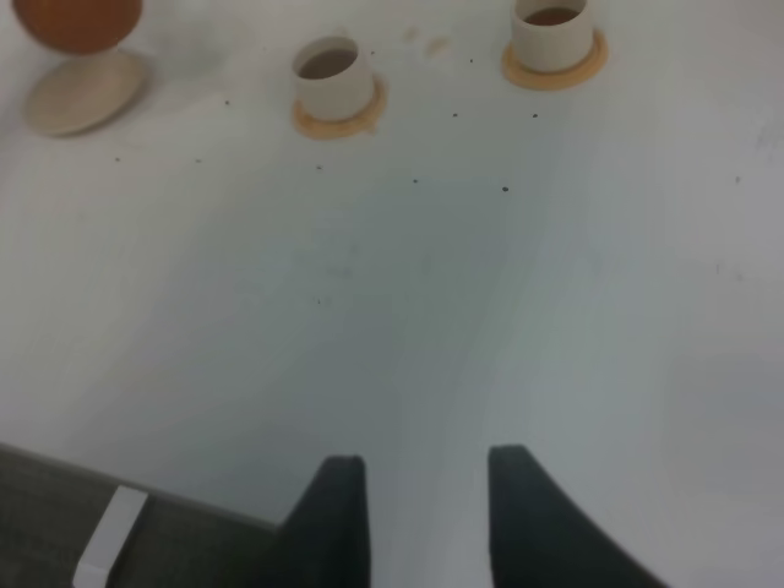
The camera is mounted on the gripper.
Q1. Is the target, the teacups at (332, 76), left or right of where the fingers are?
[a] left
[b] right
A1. a

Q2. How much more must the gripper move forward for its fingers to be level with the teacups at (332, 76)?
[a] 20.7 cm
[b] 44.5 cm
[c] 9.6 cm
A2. b

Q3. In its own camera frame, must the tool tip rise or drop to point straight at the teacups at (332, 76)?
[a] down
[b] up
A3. b

